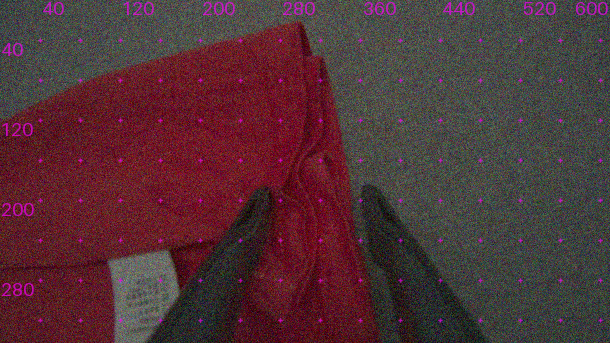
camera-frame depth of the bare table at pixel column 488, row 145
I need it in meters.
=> Approx. 0.096 meters
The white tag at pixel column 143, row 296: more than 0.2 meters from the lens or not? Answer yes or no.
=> No
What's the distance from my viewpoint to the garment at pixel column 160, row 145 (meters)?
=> Approx. 0.113 meters
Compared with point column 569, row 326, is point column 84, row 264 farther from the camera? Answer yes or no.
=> Yes
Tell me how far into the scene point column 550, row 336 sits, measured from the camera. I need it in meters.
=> Approx. 0.072 meters
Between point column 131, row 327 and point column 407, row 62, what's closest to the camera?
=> Point column 131, row 327
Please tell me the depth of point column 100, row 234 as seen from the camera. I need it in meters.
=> Approx. 0.097 meters
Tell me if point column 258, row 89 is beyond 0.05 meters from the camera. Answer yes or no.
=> Yes
